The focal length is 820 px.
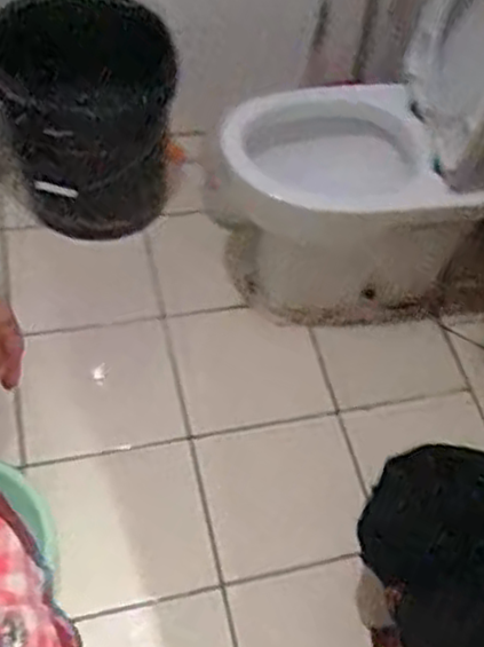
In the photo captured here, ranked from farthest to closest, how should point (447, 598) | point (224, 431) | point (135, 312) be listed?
point (135, 312), point (224, 431), point (447, 598)

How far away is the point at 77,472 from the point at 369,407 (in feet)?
2.036

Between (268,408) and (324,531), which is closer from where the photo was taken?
(324,531)

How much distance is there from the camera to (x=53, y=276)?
79.12 inches

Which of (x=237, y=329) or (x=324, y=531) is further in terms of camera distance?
(x=237, y=329)

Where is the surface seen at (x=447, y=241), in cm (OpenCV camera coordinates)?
(43.7, -17.6, 170.4)

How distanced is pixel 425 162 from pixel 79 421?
900 mm

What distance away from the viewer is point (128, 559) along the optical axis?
1.574 metres

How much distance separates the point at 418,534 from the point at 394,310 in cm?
58.0

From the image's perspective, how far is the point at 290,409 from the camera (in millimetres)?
1769

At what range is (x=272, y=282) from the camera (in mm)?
1940

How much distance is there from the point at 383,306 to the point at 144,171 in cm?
67.0

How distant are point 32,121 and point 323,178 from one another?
2.611 feet

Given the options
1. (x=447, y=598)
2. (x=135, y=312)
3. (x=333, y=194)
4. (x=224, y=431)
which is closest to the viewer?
(x=447, y=598)

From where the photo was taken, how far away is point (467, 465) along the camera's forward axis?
4.678 ft

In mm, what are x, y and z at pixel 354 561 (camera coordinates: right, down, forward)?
(208, 444, 1494)

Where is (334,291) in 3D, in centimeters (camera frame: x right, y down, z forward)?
(21.7, -7.4, 189.9)

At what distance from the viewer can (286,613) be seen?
4.928 feet

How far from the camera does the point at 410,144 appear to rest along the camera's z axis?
5.543 ft

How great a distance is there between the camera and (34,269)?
79.55 inches

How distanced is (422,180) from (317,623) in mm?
894

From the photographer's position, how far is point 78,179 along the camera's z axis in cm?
202.5

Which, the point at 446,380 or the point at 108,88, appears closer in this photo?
the point at 446,380
